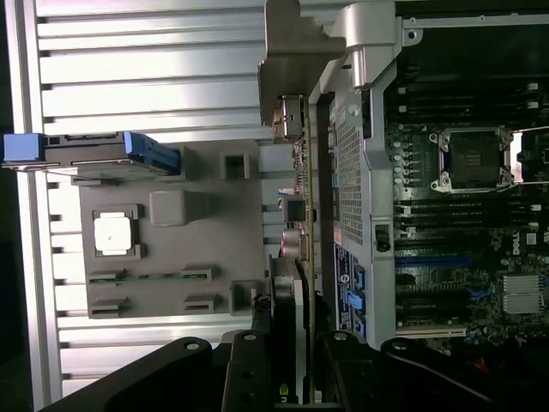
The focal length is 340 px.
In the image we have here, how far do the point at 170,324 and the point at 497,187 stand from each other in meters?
0.42

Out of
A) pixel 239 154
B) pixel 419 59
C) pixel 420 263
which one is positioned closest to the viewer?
pixel 419 59

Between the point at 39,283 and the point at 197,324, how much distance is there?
204mm

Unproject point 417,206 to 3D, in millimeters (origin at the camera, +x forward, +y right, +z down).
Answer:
(390, 166, -4)

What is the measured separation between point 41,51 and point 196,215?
30.7cm

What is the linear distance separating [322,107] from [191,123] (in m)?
0.16

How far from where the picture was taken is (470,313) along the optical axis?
39.5cm

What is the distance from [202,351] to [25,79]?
0.47 meters

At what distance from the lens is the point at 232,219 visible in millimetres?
408

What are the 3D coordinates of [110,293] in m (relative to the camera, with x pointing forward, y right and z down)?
(0.408, -0.199, 0.102)

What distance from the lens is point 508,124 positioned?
0.39 m

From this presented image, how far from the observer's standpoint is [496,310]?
0.40 metres

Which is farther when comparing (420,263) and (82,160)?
(420,263)

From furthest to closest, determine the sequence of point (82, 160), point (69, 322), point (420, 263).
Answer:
1. point (69, 322)
2. point (420, 263)
3. point (82, 160)

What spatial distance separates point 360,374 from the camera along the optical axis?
0.08 m

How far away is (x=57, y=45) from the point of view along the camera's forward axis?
409mm

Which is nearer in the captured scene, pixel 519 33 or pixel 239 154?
pixel 519 33

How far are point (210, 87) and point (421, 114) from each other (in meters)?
0.25

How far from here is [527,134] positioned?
1.275 ft

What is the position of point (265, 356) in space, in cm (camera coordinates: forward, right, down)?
(9.5, -0.2, 4.1)

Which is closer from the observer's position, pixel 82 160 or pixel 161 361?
pixel 161 361

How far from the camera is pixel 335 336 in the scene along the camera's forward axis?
112 millimetres

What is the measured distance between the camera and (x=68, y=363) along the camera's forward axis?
421 mm
